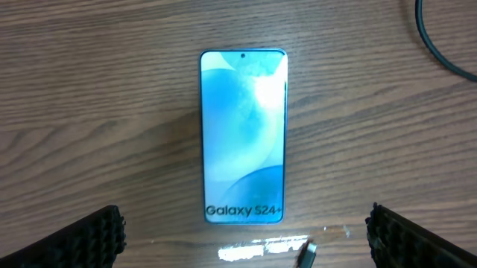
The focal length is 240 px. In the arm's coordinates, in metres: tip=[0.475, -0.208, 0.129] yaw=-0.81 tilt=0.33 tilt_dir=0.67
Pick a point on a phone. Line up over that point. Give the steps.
Phone: pixel (242, 74)
Going straight down, the gripper lands at: (233, 154)
Gap right in the picture ≈ 0.007 m
Gap up in the picture ≈ 0.070 m
Picture right, in the arm's axes = (cos(yaw), sin(yaw)) = (cos(-0.81), sin(-0.81)) = (0.689, -0.724)
Picture up, in the arm's axes = (-sin(yaw), cos(yaw)) = (0.724, 0.689)
Move = gap right × picture right + gap up × picture up = 0.007 × (0.689, -0.724) + 0.070 × (0.724, 0.689) = (0.056, 0.043) m
New position = tip + move = (0.475, -0.208) + (0.056, 0.043) = (0.531, -0.165) m
Distance to move = √(0.056² + 0.043²) = 0.071 m
Lined up to begin with (within 0.02 m)? 0.071 ≥ 0.02, so no
